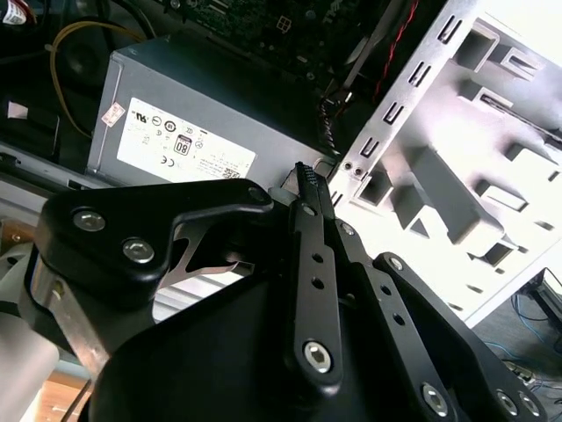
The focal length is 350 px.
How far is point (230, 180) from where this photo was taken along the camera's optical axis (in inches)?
4.61

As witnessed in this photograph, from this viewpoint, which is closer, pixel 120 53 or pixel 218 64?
pixel 120 53

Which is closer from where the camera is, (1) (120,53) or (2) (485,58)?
(1) (120,53)

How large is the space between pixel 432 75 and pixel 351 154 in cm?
5.6

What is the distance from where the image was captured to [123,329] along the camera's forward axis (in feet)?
0.229

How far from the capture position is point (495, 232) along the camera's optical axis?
248 mm

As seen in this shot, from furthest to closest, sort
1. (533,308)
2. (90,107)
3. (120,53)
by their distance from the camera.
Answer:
(533,308) → (90,107) → (120,53)

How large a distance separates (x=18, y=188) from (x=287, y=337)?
0.221m

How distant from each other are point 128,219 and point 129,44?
301 mm

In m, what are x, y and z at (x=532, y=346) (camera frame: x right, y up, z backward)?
(1.296, -0.711, -1.764)

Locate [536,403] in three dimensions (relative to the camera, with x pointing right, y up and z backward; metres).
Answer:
(0.059, -0.045, -0.080)

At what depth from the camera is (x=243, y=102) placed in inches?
8.51

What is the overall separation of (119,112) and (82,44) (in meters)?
0.179

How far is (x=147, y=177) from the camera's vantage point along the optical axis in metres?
0.222

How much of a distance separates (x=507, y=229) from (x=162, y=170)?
15.75 inches

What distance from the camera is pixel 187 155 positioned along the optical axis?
0.214 m

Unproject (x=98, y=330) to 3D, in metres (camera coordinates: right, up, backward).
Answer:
(-0.036, -0.024, -0.068)

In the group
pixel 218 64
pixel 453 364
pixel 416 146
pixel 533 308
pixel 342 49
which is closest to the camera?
pixel 453 364

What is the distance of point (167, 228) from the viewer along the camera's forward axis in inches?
3.35

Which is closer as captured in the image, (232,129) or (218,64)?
(232,129)

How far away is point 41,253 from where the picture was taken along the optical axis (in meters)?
0.075

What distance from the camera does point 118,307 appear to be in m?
0.073

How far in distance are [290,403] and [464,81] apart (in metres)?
0.352
